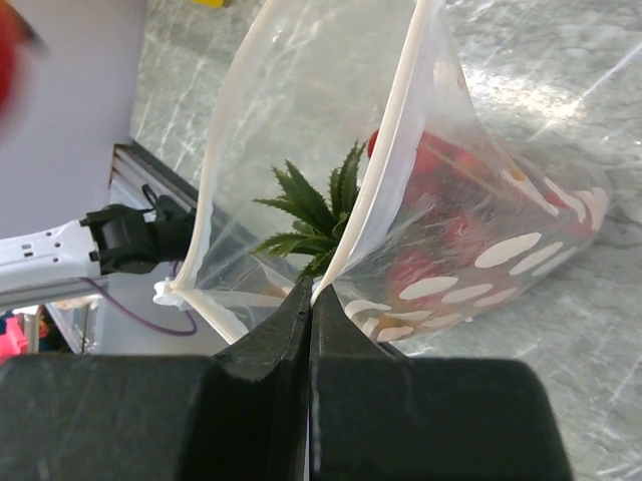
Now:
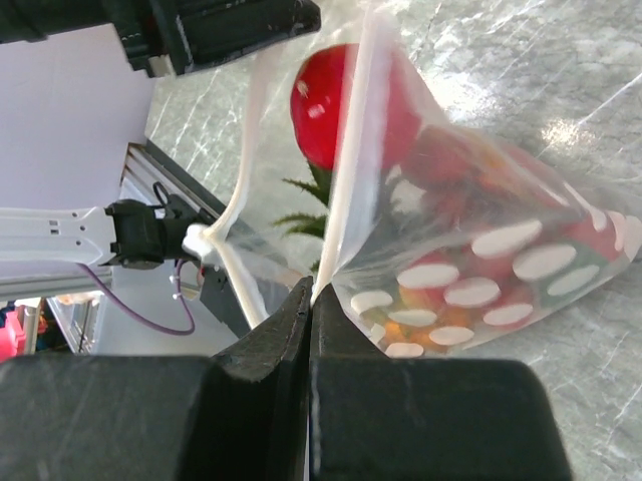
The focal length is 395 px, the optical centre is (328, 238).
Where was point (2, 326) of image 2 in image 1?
[3, 332]
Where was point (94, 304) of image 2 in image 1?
[93, 307]
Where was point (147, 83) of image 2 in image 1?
[129, 82]
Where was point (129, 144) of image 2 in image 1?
[115, 146]
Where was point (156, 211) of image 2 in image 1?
[146, 215]
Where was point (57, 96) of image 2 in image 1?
[37, 102]
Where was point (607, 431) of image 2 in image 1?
[601, 414]
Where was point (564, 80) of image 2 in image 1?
[548, 67]
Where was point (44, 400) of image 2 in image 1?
on the gripper
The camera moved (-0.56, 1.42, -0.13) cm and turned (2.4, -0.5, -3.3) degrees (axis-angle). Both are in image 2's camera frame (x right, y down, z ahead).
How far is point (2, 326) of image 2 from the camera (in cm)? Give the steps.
Match in image 1: (3, 332)
Lens distortion: small
With the camera's turn undone = (3, 332) rotated by (-2.4, 0.5, 3.3) degrees = (0, 330)
Disparity in y = 330 - 326 = 4 px, too small to triangulate
Depth by eye ≈ 120.2 cm
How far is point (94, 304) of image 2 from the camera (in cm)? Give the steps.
Match in image 1: (93, 307)
Lens distortion: small
With the camera's turn undone = (93, 307) rotated by (-2.4, 0.5, 3.3) degrees = (92, 310)
Disparity in y = 310 - 304 = 6 px, too small to triangulate
Depth by eye ≈ 90.0 cm
